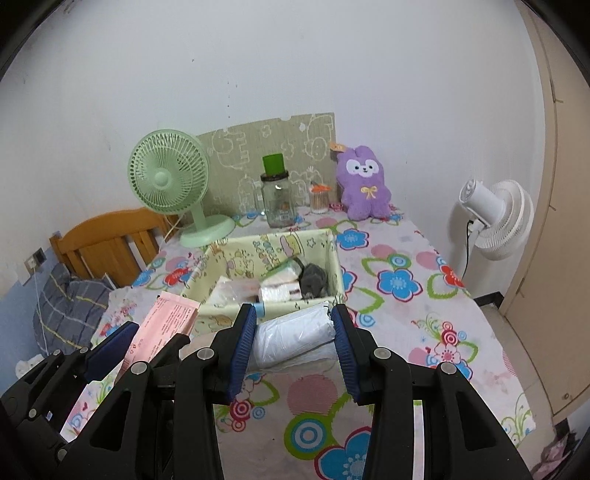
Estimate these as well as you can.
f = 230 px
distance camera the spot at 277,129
Approximately 0.583 m.
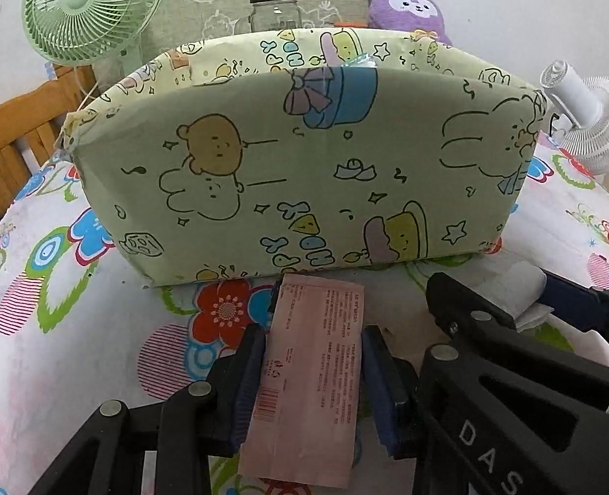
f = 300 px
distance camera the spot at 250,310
Approximately 0.140 m.
